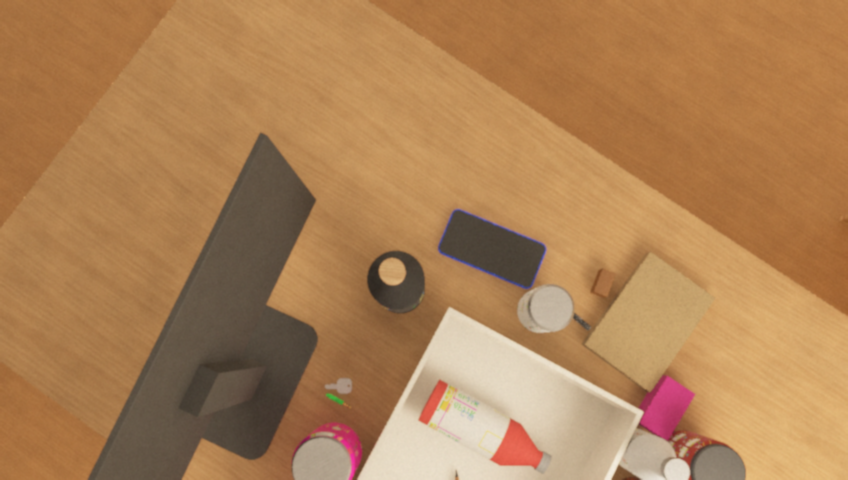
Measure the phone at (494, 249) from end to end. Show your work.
Real size: about 15.7 cm
Endpoints: (445, 229), (538, 267)
Size in pixels = sqrt((538 - 445)^2 + (267 - 229)^2) = 100 px
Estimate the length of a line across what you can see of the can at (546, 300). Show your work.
Real size: about 6.5 cm
Endpoints: (546, 284), (546, 331)
Size in pixels = 331 - 284 = 47 px
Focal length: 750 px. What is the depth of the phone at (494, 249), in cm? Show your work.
Distance = focal length * real size / size in pixels = 750 * 15.7 / 100 = 117.8 cm
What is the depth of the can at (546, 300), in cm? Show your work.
Distance = focal length * real size / size in pixels = 750 * 6.5 / 47 = 103.7 cm
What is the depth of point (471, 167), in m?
1.190
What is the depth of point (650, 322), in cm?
113.0
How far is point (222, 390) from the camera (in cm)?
92.6
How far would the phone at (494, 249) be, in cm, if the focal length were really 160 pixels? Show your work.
Distance = focal length * real size / size in pixels = 160 * 15.7 / 100 = 25.1 cm
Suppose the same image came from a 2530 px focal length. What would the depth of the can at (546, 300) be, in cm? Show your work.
Distance = focal length * real size / size in pixels = 2530 * 6.5 / 47 = 349.9 cm
